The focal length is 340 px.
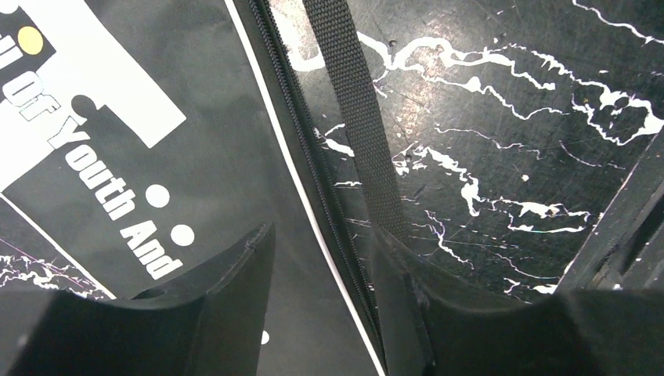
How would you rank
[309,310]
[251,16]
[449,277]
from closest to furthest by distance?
[449,277], [251,16], [309,310]

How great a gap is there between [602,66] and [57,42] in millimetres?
254

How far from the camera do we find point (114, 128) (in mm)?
161

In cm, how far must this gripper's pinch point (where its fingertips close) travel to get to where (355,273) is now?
5.8

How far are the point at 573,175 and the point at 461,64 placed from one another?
0.292 feet

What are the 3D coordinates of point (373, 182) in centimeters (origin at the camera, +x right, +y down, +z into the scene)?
(2.6, -0.5, 18.4)

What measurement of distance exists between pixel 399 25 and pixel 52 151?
179mm

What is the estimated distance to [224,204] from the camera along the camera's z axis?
0.575 ft

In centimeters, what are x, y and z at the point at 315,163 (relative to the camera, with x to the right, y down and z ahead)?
(-0.5, -1.5, 17.5)

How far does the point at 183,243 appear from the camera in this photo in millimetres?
184

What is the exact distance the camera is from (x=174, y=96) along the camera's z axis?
157 millimetres

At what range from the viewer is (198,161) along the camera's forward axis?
0.547 ft

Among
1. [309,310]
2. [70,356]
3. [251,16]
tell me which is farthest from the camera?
[309,310]

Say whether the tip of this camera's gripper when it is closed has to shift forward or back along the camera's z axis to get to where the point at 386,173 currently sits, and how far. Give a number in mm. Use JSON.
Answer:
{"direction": "forward", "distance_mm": 33}

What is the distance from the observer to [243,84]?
0.506 feet

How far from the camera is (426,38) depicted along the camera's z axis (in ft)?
0.525

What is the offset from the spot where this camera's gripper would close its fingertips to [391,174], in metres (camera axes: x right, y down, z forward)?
(0.038, -0.027, 0.033)

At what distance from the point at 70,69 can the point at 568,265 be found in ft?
0.935

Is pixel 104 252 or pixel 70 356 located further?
pixel 104 252

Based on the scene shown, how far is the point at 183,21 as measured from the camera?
148 mm

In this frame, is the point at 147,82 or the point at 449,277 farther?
the point at 147,82

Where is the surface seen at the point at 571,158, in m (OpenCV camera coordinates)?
(0.132, -0.018, 0.179)

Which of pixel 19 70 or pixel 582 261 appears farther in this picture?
pixel 582 261

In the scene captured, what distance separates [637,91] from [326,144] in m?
0.157

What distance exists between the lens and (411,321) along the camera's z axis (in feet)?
0.251

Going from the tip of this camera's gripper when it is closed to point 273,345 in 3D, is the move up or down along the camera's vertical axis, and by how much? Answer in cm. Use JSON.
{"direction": "down", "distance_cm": 7.6}
